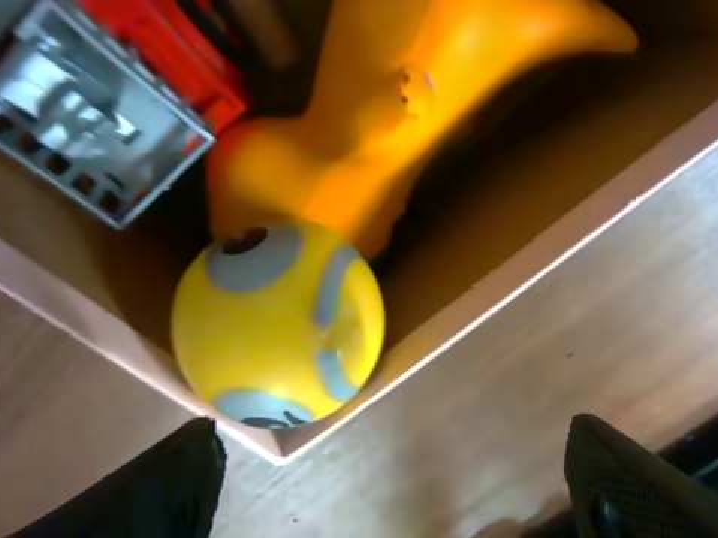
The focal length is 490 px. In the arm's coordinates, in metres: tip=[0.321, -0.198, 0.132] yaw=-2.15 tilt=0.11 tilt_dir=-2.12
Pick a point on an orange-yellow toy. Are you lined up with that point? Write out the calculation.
Orange-yellow toy: pixel (397, 120)
Where the gripper would land: (378, 332)
Gap right in the image ≈ 0.009 m
Gap up in the image ≈ 0.050 m
Image right, in the arm's axes = (cos(yaw), sin(yaw)) = (cos(-2.15), sin(-2.15)) = (-0.547, -0.837)
Image up, in the arm's axes = (-sin(yaw), cos(yaw)) = (0.837, -0.547)
Move = gap right × image right + gap up × image up = 0.009 × (-0.547, -0.837) + 0.050 × (0.837, -0.547) = (0.037, -0.035) m
Goal = tip + move = (0.321, -0.198) + (0.037, -0.035) = (0.358, -0.233) m
Distance to move = √(0.037² + (-0.035)²) = 0.051 m
Lined up (within 0.02 m)? 0.051 ≥ 0.02, so no
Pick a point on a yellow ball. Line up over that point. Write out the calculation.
Yellow ball: pixel (277, 322)
Where the gripper would land: (378, 332)
Gap right in the image ≈ -0.025 m
Gap up in the image ≈ 0.009 m
Image right, in the arm's axes = (cos(yaw), sin(yaw)) = (cos(-2.15), sin(-2.15)) = (-0.547, -0.837)
Image up, in the arm's axes = (-sin(yaw), cos(yaw)) = (0.837, -0.547)
Move = gap right × image right + gap up × image up = -0.025 × (-0.547, -0.837) + 0.009 × (0.837, -0.547) = (0.021, 0.016) m
Goal = tip + move = (0.321, -0.198) + (0.021, 0.016) = (0.342, -0.182) m
Distance to move = √(0.021² + 0.016²) = 0.026 m
Already lined up (within 0.02 m)? 0.026 ≥ 0.02, so no
